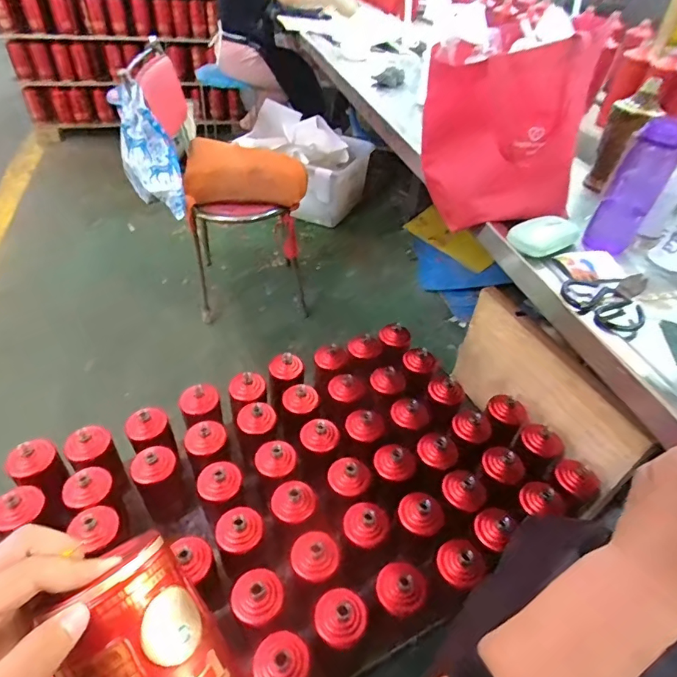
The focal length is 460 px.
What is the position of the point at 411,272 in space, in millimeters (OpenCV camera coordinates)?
(323, -288, 2038)

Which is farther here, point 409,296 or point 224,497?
point 409,296

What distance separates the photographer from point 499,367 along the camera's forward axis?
1203mm

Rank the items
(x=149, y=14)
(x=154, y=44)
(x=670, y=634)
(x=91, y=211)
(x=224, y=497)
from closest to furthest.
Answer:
1. (x=670, y=634)
2. (x=224, y=497)
3. (x=154, y=44)
4. (x=91, y=211)
5. (x=149, y=14)

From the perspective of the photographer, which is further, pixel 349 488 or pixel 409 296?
pixel 409 296

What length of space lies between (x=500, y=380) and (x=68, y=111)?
8.203 feet

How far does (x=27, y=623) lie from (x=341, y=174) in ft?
6.497

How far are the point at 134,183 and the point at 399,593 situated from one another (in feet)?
3.601

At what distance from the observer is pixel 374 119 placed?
1205mm

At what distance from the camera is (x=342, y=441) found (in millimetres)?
1165

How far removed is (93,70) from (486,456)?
8.486 feet

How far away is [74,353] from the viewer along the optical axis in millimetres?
1331

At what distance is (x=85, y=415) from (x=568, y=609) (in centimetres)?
127.0

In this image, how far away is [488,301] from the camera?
1168 millimetres

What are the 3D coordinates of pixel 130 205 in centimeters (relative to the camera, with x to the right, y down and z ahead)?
(-87.1, -55.5, 194.0)

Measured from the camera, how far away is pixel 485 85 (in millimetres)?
639

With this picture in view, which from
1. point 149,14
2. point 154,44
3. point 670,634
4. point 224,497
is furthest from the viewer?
point 149,14

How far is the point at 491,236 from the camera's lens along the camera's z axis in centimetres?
78.0

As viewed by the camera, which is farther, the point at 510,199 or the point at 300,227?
the point at 300,227

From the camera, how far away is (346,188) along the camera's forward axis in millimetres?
2069

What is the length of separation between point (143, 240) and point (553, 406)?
1.665 metres

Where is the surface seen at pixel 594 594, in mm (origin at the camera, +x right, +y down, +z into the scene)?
(133, 133, 240)

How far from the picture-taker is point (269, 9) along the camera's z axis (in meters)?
2.022
